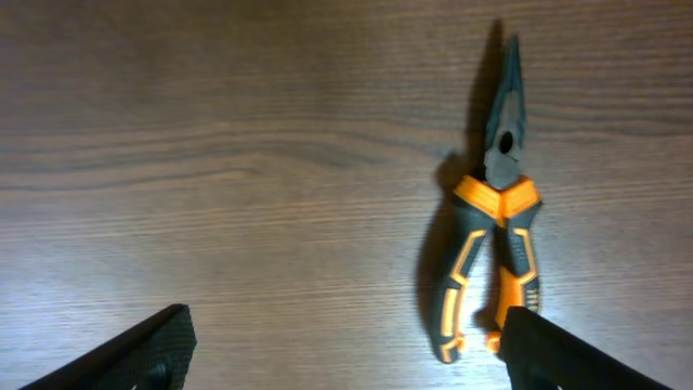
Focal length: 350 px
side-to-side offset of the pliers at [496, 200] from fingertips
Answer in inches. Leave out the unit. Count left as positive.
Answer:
-2.8
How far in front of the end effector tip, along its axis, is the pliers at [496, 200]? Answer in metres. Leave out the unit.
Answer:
0.074
